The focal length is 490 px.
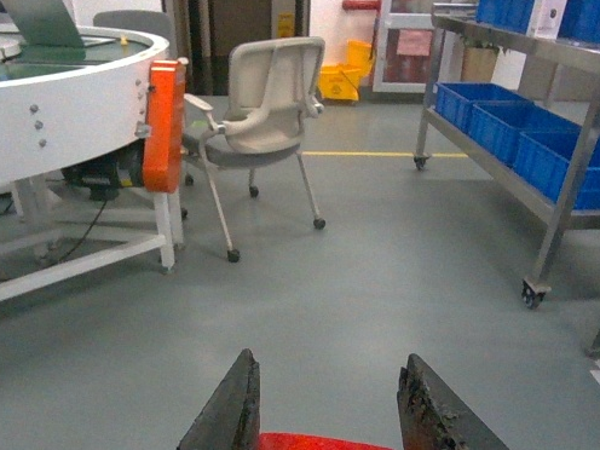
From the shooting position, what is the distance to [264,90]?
1.859 meters

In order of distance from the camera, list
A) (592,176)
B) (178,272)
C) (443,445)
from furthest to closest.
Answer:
1. (178,272)
2. (592,176)
3. (443,445)

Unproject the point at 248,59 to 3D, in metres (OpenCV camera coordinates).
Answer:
(-0.184, -0.579, 1.756)

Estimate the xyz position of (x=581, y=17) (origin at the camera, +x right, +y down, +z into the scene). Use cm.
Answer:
(109.2, -80.5, 199.2)

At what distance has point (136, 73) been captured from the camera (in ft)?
5.049

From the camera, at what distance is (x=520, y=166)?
6.595 feet

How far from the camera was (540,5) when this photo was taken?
197.3 centimetres

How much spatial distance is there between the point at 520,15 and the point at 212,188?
153.1cm

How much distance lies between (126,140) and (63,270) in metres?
0.527

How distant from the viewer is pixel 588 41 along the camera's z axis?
193.2 centimetres

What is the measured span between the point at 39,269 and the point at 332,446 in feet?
7.093

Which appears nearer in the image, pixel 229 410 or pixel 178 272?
pixel 229 410

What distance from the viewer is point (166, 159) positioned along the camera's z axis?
5.252ft

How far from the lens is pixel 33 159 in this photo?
4.157 ft

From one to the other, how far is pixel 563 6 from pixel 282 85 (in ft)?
3.689

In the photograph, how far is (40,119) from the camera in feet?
4.110

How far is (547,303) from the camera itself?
1.896m

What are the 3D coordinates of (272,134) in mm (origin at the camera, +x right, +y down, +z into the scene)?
(-115, -364, 2021)

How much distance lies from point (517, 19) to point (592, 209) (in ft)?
3.273

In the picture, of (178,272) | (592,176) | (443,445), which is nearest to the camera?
(443,445)

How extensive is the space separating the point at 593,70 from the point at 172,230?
1.623m

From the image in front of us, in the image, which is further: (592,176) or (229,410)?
(592,176)

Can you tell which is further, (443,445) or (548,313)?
(548,313)
